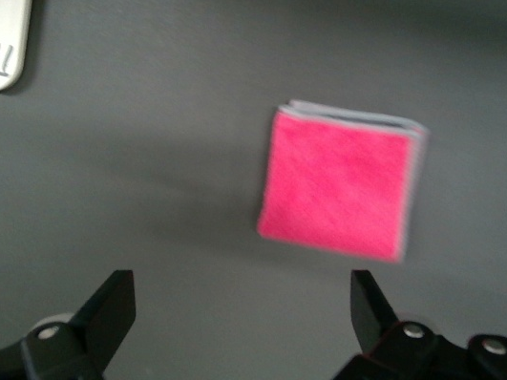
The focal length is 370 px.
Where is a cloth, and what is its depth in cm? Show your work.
Position in the image: (341, 184)
Endpoints: (268, 167), (413, 193)
Size in the image = sqrt((413 - 268)^2 + (193 - 167)^2) = 147 px
Real size ≈ 12.7 cm
Distance from the camera = focal length * real size / size in the image = 370 * 12.7 / 147 = 32.0 cm
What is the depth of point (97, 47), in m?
0.343
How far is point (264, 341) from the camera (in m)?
0.355
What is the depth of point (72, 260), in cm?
37.3
